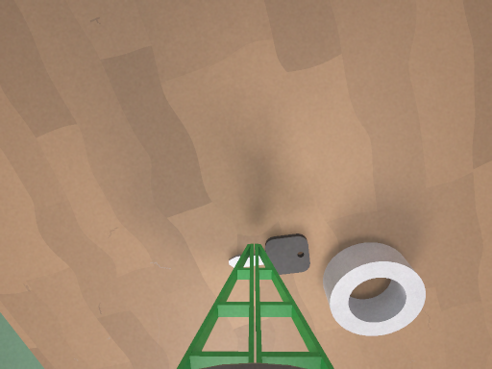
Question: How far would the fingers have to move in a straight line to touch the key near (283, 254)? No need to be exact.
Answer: 2 centimetres

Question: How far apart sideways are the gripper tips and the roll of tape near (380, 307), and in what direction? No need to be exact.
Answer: right: 8 centimetres

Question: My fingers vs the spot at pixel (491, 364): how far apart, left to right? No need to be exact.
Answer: right: 17 centimetres

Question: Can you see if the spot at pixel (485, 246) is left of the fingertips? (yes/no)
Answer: no

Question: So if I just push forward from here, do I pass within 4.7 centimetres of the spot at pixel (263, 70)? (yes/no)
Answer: no

